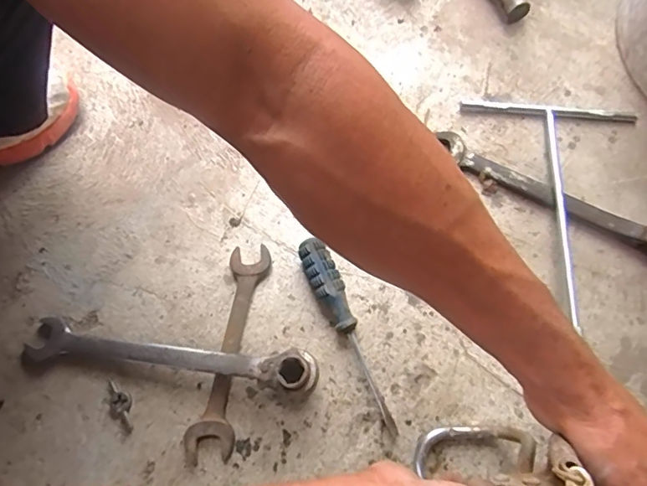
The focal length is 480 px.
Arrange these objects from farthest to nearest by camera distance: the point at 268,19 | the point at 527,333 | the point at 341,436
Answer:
the point at 341,436 > the point at 527,333 > the point at 268,19

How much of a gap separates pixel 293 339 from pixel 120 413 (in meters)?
0.17

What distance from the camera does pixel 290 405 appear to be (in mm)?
441

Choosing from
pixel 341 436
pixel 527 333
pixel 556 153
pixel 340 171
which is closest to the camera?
pixel 340 171

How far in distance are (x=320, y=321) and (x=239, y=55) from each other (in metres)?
0.29

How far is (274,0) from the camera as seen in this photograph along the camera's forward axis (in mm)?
229

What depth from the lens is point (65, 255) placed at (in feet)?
1.65

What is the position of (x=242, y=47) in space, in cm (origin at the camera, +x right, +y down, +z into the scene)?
(-3.7, -8.9, 22.0)

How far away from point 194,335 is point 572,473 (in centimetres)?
33.2

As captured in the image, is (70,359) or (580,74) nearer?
(70,359)

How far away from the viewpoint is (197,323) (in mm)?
466

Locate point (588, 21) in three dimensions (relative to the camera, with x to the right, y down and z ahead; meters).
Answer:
(0.311, -0.259, 0.566)

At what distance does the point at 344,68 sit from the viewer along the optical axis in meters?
0.24

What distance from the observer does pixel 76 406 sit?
0.45m

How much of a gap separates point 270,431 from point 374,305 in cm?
15.0

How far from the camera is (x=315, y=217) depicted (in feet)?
0.89

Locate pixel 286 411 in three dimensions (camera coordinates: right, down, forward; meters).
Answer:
(-0.034, 0.153, 0.440)

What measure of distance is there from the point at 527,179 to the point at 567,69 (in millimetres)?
154

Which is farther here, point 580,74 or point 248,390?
point 580,74

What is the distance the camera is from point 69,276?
1.623 feet

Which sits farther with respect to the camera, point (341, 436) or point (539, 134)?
point (539, 134)

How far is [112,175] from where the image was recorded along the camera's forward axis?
1.756ft

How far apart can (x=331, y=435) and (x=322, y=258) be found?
160mm
